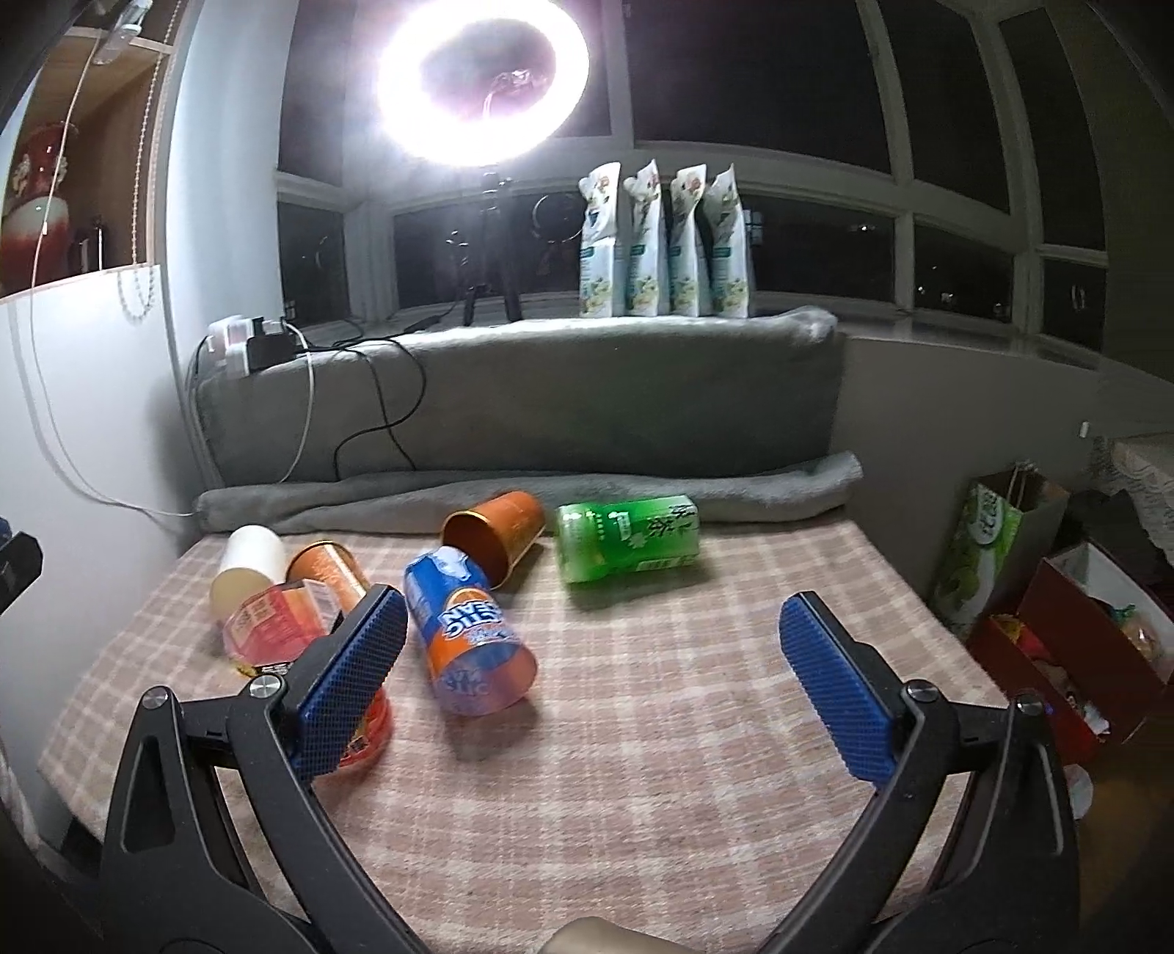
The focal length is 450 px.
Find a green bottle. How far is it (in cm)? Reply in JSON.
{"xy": [633, 534], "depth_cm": 36.1}
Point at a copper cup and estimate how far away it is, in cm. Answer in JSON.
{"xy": [499, 528], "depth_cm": 36.0}
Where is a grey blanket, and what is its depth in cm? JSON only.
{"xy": [401, 501], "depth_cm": 45.5}
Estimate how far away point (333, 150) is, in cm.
85.4
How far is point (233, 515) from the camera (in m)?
0.445
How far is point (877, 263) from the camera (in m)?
1.107
